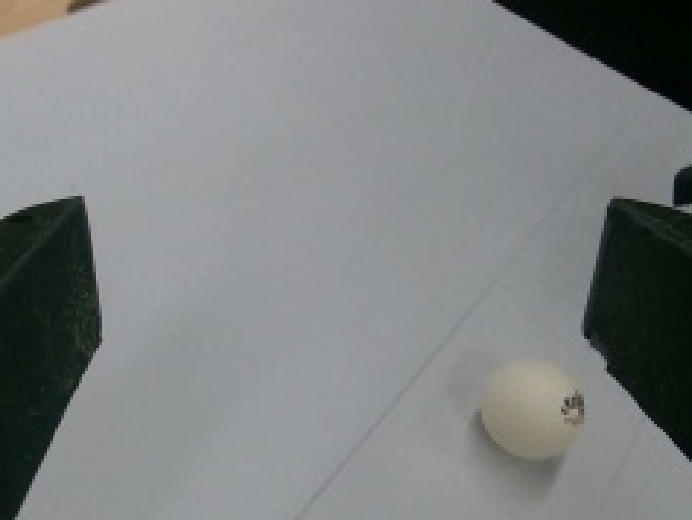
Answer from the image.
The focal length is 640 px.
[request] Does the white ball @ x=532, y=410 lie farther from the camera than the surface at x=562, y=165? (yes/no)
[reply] No.
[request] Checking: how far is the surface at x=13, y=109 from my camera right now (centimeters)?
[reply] 32.8 cm.
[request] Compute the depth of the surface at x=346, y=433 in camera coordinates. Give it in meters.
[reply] 0.255 m.
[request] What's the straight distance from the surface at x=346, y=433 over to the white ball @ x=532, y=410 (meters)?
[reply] 0.073 m.
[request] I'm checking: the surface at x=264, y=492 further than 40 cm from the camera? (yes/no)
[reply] No.
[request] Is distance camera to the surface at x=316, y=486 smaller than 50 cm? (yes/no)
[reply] Yes.
